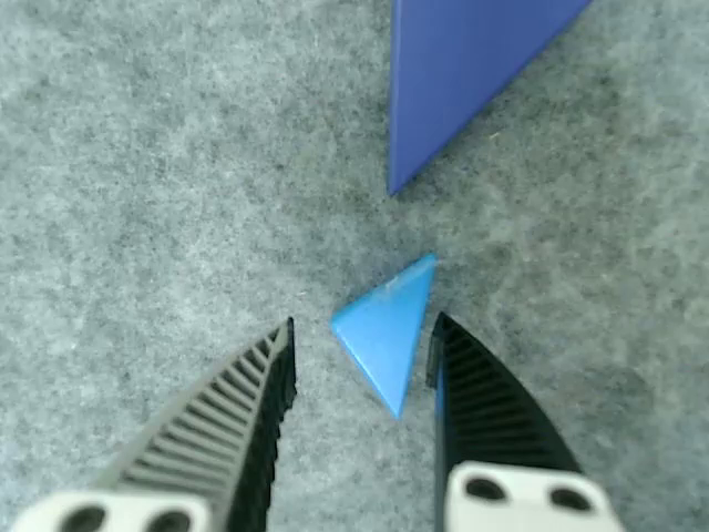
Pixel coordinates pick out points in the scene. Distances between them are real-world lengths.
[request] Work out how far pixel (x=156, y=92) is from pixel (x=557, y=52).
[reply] 105 millimetres
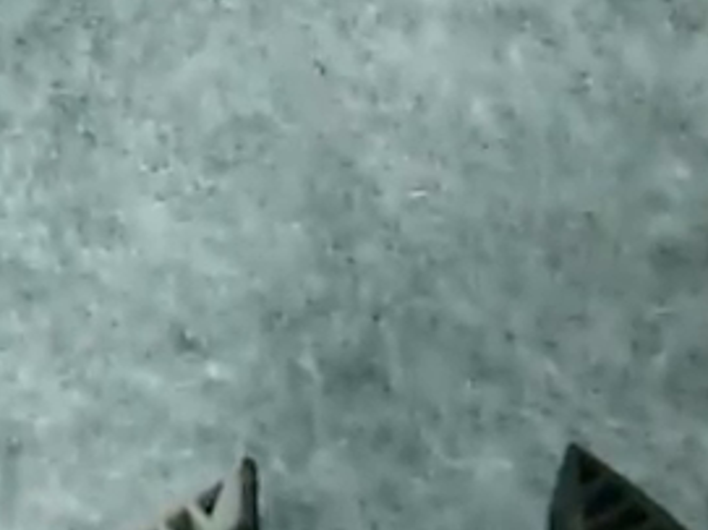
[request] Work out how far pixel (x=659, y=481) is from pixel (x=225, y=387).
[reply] 62 millimetres
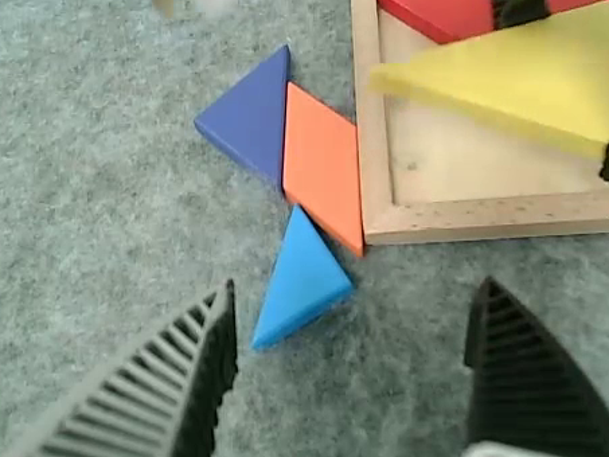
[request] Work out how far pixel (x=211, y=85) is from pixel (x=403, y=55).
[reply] 75 millimetres
